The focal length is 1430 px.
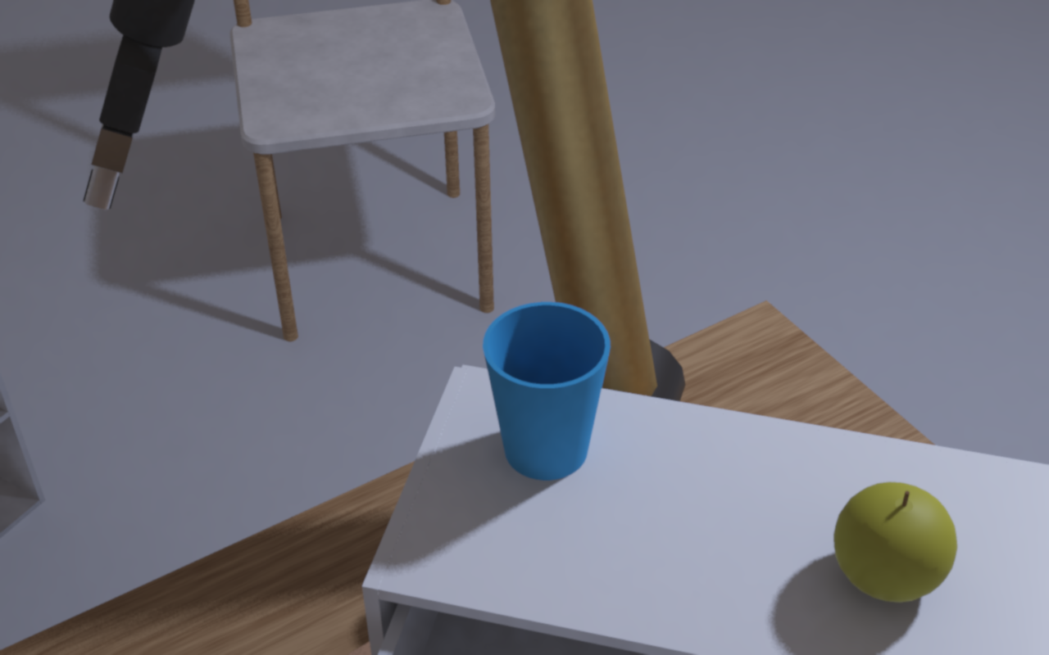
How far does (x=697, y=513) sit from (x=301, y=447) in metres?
1.731

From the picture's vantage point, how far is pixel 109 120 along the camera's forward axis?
125.1cm

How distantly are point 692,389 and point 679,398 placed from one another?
8.57 inches

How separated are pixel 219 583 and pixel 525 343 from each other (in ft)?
2.147

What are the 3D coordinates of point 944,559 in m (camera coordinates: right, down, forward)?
(0.225, 0.125, 0.767)

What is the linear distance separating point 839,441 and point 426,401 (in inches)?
68.43

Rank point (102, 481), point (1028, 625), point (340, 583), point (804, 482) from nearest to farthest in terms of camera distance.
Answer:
point (1028, 625) → point (804, 482) → point (340, 583) → point (102, 481)

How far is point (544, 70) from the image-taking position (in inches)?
43.11

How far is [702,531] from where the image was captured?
0.838 meters

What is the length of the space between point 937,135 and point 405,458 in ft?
4.901

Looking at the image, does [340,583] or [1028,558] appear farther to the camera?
[340,583]

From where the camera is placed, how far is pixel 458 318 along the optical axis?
275.6cm

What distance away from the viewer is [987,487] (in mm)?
862

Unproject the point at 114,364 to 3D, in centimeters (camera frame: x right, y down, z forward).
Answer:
(-76.6, 7.0, 266.6)

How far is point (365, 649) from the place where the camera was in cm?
126.6

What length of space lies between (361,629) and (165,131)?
83.66 inches

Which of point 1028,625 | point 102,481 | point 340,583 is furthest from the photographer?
point 102,481

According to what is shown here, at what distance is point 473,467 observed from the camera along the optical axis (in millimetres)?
877

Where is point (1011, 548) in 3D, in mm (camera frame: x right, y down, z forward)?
(282, 128, 827)

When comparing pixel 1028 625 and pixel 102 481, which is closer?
pixel 1028 625

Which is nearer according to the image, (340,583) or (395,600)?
(395,600)

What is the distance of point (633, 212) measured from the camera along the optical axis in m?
3.000

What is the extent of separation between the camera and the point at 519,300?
109.99 inches
